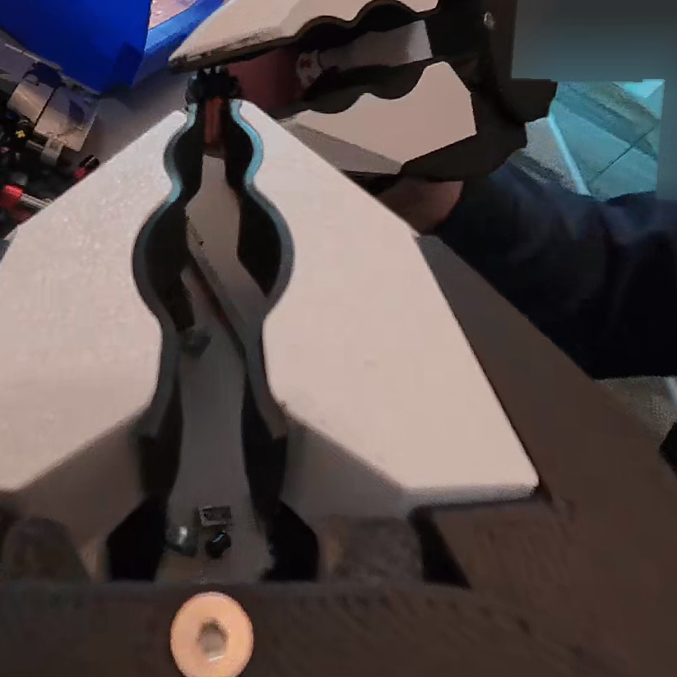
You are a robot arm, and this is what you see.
distance camera to the spot at (626, 197) (cm): 43.0
the spot at (123, 486) camera range (cm): 7.3
the spot at (196, 373) depth estimate (cm): 32.0
depth order the spot at (415, 479) vs the spot at (135, 220) - farther: spot at (135, 220)
depth of the spot at (461, 396) (cm): 7.9
depth reading for the spot at (419, 288) (cm): 9.1
